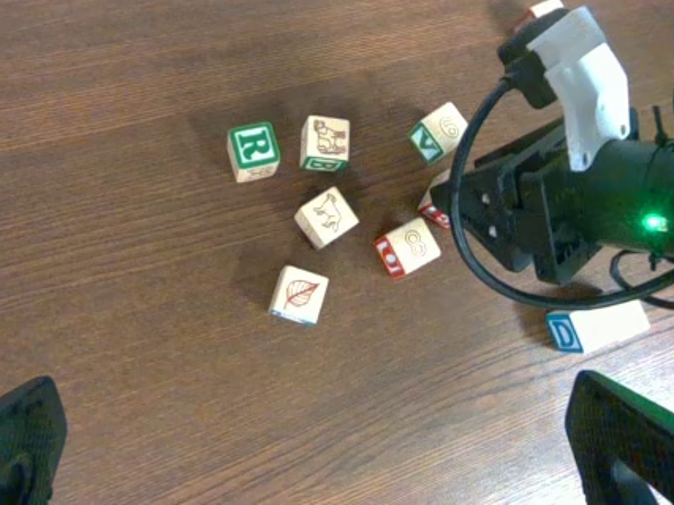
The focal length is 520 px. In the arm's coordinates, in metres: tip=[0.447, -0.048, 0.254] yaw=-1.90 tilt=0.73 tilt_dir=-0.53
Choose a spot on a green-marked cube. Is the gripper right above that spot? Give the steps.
Green-marked cube: pixel (252, 148)
Where the gripper would land: (249, 366)
Gap right in the image ≈ -0.005 m
Gap up in the image ≈ 0.143 m
Image right, in the arm's axes = (cos(yaw), sin(yaw)) = (cos(-1.90), sin(-1.90)) = (-0.323, -0.946)
Image up, in the arm's axes = (-sin(yaw), cos(yaw)) = (0.946, -0.323)
Move = gap right × image right + gap up × image up = -0.005 × (-0.323, -0.946) + 0.143 × (0.946, -0.323) = (0.137, -0.041) m
Goal = tip + move = (0.447, -0.048) + (0.137, -0.041) = (0.584, -0.089) m
Distance to move = √(0.137² + (-0.041)²) = 0.143 m
Lined up (within 0.02 m)? 0.143 ≥ 0.02, so no
